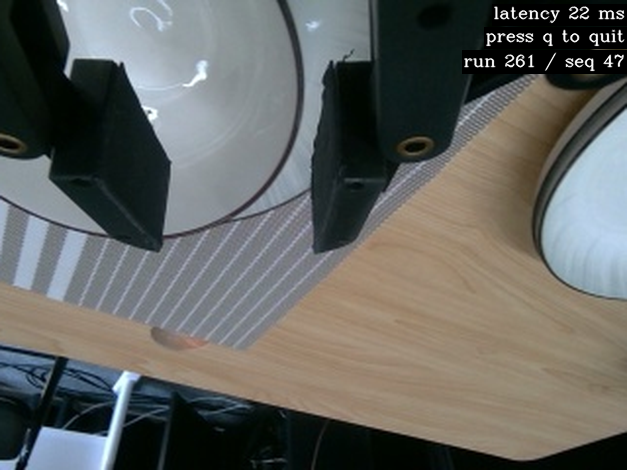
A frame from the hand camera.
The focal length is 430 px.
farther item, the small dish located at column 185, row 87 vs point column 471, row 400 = point column 471, row 400
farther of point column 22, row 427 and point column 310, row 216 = point column 22, row 427
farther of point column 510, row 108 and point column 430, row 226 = point column 430, row 226
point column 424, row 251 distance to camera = 28.3 centimetres
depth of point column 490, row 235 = 27.6 centimetres
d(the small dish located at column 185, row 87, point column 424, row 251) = 18.0 centimetres
